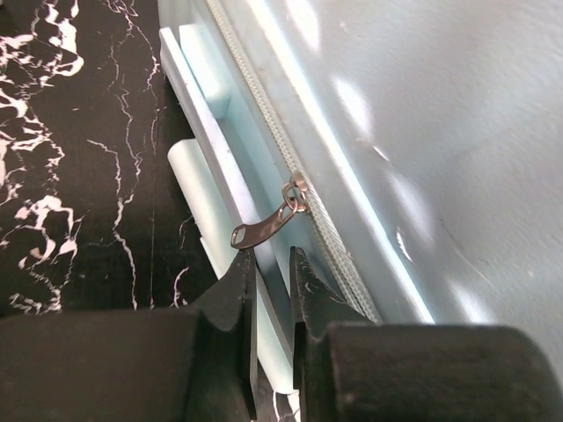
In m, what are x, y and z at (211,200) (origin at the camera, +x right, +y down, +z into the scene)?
(-0.043, -0.008, 0.209)

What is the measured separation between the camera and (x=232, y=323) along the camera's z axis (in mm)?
67

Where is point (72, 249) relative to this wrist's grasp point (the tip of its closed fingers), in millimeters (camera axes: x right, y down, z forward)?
(-126, 2, 58)

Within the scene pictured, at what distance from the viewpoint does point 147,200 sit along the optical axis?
0.752 feet

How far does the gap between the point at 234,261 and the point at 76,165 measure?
163 millimetres

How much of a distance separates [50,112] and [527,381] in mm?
282

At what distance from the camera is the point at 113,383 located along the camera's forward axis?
0.097 ft

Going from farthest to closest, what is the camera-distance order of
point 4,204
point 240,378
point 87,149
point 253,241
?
point 87,149 → point 4,204 → point 253,241 → point 240,378

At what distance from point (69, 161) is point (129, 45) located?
108 mm

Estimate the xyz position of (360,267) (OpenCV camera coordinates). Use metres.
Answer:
(0.027, 0.019, 0.121)

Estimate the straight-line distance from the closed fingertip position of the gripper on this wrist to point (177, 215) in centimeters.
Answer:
10.9

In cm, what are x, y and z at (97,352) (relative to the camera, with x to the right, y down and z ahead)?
(-1.7, 1.3, 3.1)

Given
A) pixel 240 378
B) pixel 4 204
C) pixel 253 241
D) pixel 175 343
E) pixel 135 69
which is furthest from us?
pixel 135 69

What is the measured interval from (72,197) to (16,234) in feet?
0.120

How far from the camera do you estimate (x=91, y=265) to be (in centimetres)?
20.6

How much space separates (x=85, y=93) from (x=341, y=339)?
0.270 m

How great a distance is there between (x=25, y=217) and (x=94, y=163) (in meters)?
0.052

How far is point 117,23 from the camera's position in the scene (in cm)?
26.9

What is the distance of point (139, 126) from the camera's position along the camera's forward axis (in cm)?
24.5

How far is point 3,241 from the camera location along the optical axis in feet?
0.650

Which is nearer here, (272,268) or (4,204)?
(272,268)

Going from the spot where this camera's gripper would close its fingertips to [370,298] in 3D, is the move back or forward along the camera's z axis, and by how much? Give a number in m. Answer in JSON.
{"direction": "back", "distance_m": 0.031}

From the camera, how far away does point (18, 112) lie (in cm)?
22.5

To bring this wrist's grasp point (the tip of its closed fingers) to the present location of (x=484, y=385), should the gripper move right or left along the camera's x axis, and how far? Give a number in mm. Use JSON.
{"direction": "right", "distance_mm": 20}

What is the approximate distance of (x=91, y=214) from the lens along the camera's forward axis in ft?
0.709

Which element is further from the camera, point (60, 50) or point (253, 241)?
point (60, 50)

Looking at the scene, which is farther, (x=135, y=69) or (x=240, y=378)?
(x=135, y=69)
